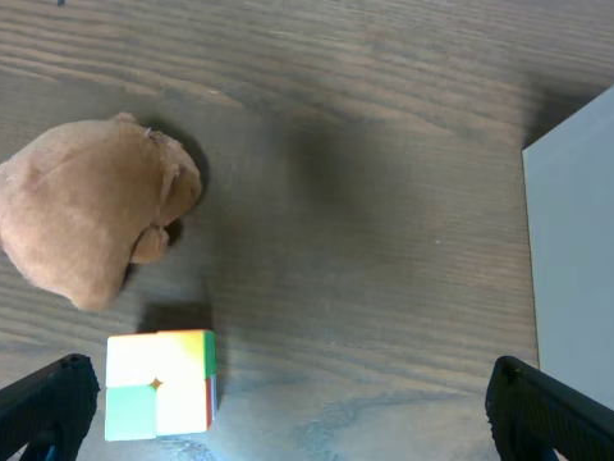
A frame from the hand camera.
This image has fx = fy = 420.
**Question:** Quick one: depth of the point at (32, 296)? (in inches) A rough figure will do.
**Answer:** Estimated at 10 inches.

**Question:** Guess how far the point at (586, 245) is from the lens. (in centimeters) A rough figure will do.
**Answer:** 25 centimeters from the camera.

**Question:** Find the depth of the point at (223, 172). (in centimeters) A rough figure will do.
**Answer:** About 29 centimeters from the camera.

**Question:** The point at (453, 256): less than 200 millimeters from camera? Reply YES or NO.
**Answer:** NO

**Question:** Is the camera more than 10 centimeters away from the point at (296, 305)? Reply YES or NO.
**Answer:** YES

